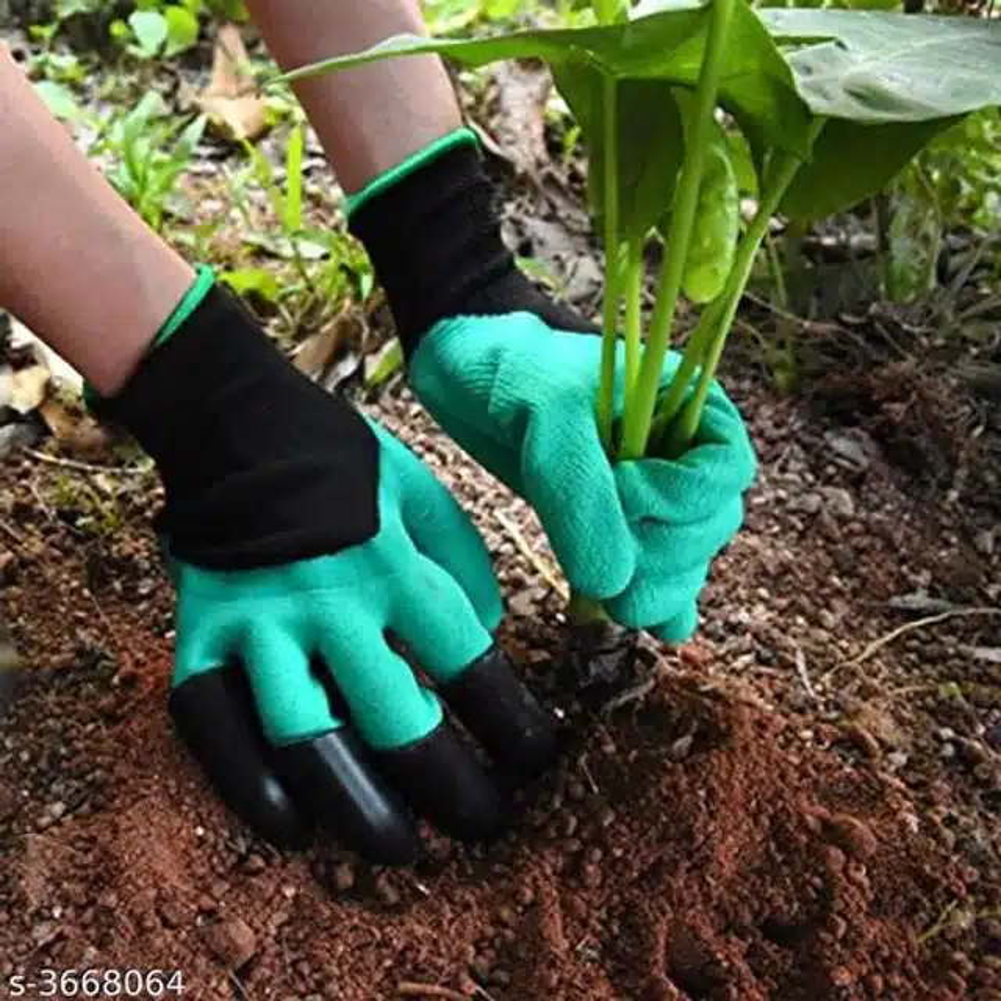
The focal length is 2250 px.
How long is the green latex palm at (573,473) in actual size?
approximately 0.132m
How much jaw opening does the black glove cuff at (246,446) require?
approximately 0.099m
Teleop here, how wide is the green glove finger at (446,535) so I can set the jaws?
approximately 0.023m
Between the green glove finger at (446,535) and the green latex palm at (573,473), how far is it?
approximately 0.086m
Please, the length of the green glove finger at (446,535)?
approximately 0.084m
